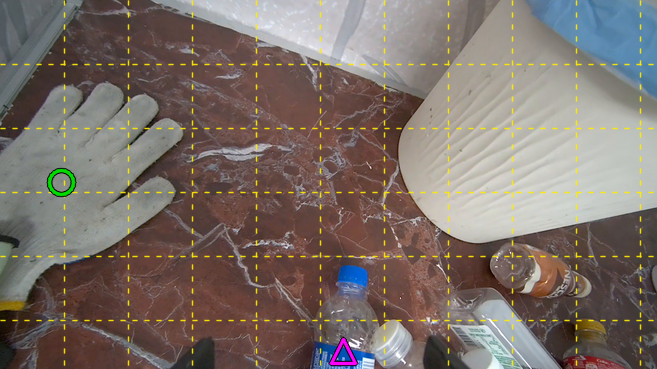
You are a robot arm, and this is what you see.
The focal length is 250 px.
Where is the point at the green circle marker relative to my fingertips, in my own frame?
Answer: 0.237 m left; 0.005 m up; 0.160 m forward.
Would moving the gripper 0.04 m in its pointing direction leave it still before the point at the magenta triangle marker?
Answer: Yes.
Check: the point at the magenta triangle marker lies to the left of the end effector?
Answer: No.
